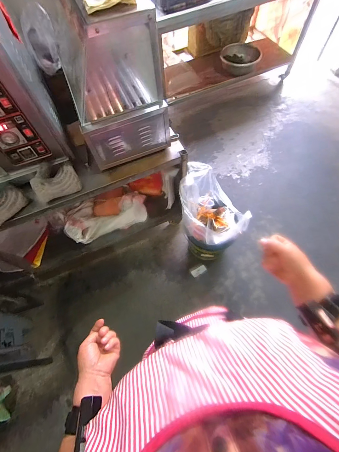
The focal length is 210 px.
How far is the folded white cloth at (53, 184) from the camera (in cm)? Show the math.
Opposite edges: (31, 189), (76, 172)
True size ≈ 19.8 cm
Size in pixels = √((76 − 31)² + (189 − 172)²) = 48 px
Distance from the camera = focal length × true size ÷ size in pixels = 210 × 19.8 ÷ 48 = 86.6 cm
